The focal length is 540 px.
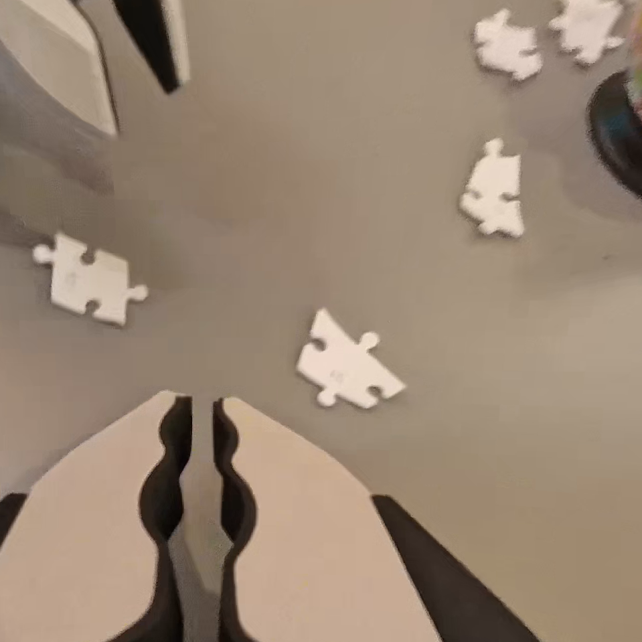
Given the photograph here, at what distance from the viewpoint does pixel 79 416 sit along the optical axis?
0.162 meters

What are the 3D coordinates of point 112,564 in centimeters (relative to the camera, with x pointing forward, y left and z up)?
(6.9, 3.0, -3.5)

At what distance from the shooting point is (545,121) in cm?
29.9

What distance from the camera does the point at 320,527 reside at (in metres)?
0.084

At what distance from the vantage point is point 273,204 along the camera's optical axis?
0.757 ft

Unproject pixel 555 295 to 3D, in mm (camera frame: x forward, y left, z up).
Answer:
(247, -87, 5)

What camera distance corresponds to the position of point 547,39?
330mm

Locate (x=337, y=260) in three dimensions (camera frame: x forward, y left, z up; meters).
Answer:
(0.225, -0.002, 0.020)

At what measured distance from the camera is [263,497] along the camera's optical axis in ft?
0.292

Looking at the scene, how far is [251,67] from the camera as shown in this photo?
0.873 feet

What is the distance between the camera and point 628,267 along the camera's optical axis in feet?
0.873

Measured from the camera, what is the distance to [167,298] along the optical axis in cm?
19.5
